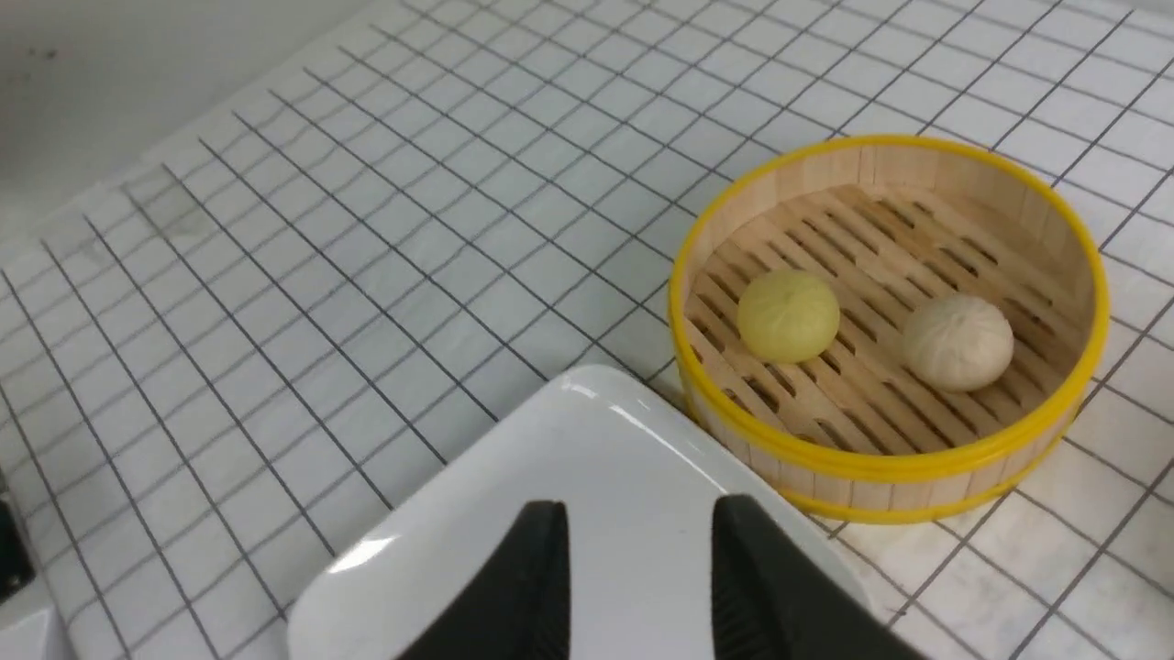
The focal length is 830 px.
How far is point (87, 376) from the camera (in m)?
0.625
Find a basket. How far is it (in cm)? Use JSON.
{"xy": [906, 216], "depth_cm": 51.6}
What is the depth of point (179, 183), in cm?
75.1
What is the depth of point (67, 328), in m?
0.663
